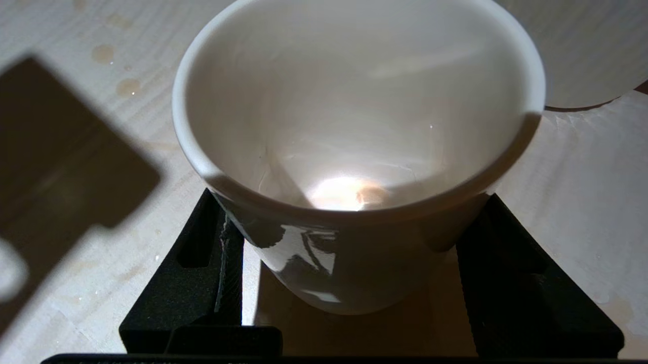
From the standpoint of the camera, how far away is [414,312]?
0.482 ft

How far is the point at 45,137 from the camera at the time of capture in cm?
18.1

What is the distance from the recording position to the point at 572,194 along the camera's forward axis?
0.517ft

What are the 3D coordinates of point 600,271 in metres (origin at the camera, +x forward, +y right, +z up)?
(0.147, 0.127, -0.041)

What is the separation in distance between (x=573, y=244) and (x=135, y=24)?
26.8cm

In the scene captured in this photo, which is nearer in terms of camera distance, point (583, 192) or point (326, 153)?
point (326, 153)

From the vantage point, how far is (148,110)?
7.10 inches

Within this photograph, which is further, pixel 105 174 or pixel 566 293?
pixel 105 174

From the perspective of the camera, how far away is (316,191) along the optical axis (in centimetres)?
13.8

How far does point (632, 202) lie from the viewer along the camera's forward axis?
155mm

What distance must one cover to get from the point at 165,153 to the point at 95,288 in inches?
2.91

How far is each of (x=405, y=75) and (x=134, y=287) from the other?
153mm

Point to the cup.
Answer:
(354,100)

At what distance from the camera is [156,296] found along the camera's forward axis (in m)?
0.066

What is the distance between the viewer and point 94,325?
15.1 centimetres

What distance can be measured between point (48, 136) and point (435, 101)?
8.12 inches

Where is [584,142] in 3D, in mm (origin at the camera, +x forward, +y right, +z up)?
(165, 134, 21)

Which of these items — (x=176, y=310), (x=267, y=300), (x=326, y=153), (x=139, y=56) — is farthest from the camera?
(x=139, y=56)
